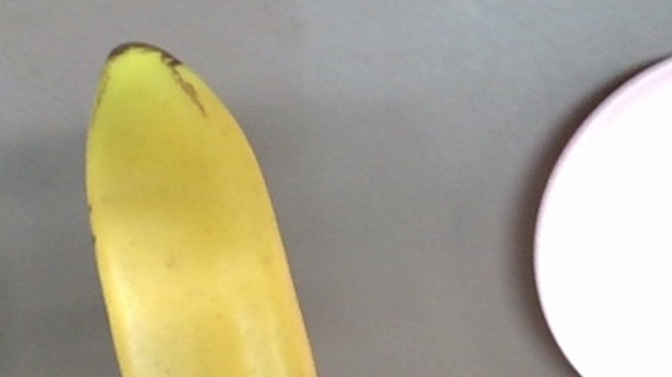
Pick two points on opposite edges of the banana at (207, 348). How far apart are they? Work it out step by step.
Actual size ≈ 3.4 cm
Opposite edges: (119, 360), (305, 336)
Apparent size = √((305 - 119)² + (360 - 336)²) = 188 px
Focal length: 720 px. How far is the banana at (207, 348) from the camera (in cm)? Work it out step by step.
Distance = focal length × actual size / apparent size = 720 × 3.4 / 188 = 13.0 cm
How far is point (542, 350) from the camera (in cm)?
38.6
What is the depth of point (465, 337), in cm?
38.7
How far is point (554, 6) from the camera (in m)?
0.352
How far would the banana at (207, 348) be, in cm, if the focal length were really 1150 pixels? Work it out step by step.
Distance = focal length × actual size / apparent size = 1150 × 3.4 / 188 = 20.8 cm
